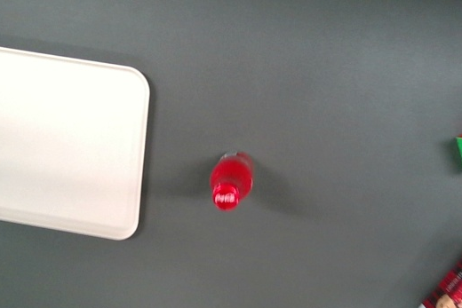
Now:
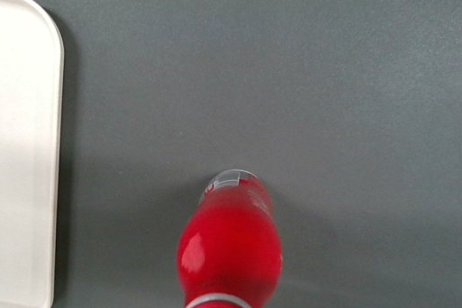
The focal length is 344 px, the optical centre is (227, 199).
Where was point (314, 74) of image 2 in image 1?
[274, 100]
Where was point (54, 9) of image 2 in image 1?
[145, 71]
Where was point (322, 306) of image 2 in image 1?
[284, 225]
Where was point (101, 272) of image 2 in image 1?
[164, 207]
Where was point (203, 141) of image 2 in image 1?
[219, 135]
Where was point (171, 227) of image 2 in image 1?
[202, 181]
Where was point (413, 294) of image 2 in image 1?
[334, 217]
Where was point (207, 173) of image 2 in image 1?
[221, 152]
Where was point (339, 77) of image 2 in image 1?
[287, 102]
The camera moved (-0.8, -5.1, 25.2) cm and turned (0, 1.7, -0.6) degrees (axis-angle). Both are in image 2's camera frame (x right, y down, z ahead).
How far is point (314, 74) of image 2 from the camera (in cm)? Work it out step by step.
In image 1: (274, 100)
Lens distortion: small
Without the rotation = (274, 100) rotated by (0, -1.7, 0.6) degrees = (265, 101)
Parallax in x = 265 - 314 = -49 px
Pixels from centre = 265 - 227 = 38 px
Depth = (focal length · move right - pixels from centre · move ahead) / parallax = (344 · (-0.8) - 38 · 25.2) / (-49) = (-275.2 - 957.6) / (-49) = -1232.8 / (-49) = 25.2 cm
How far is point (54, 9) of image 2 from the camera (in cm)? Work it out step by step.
In image 1: (145, 71)
Lens distortion: small
Without the rotation = (145, 71) rotated by (0, -1.7, 0.6) degrees = (135, 69)
Parallax in x = 135 - 54 = 81 px
Pixels from centre = 135 - 227 = -92 px
Depth = (focal length · move right - pixels from centre · move ahead) / parallax = (344 · (-0.8) - (-92) · 25.2) / 81 = (-275.2 - (-2318.4)) / 81 = 2043.2 / 81 = 25.2 cm
